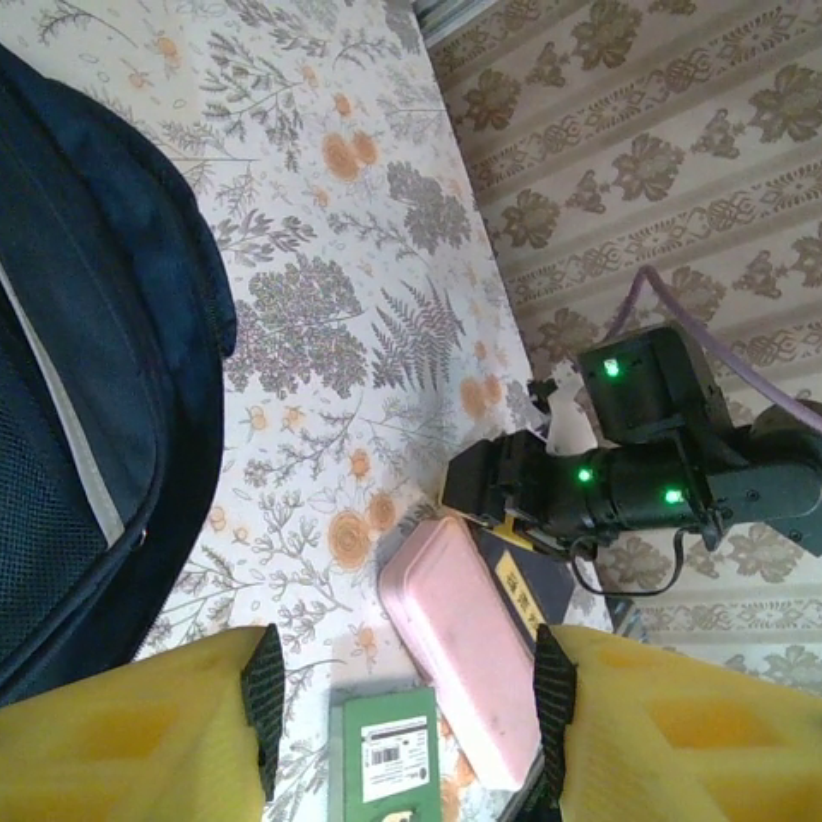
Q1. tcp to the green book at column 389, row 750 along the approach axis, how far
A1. About 21.2 cm.

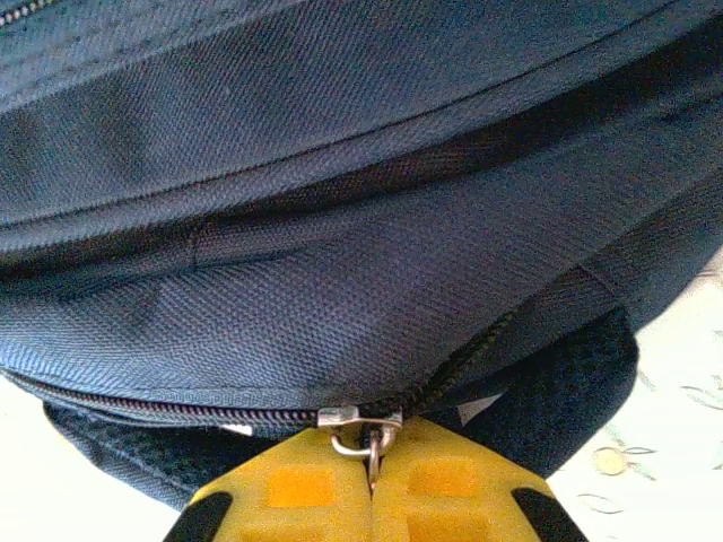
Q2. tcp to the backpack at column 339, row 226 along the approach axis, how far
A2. About 0.7 cm.

